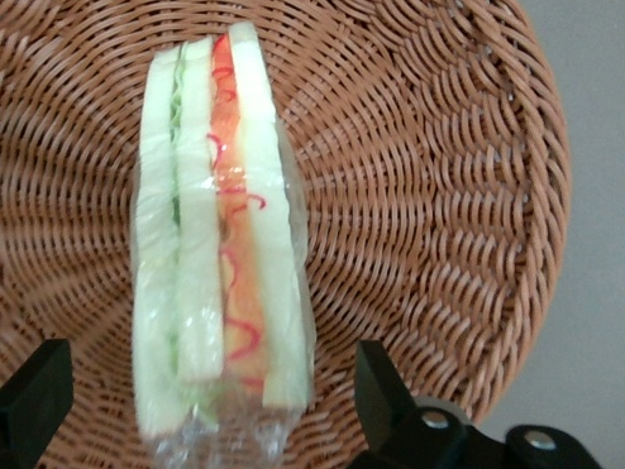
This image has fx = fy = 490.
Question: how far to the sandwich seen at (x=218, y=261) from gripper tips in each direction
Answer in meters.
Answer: 0.00 right, 0.04 up, 0.02 back

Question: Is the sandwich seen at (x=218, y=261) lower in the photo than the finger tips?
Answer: no

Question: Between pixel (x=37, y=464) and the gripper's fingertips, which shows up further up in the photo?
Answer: the gripper's fingertips

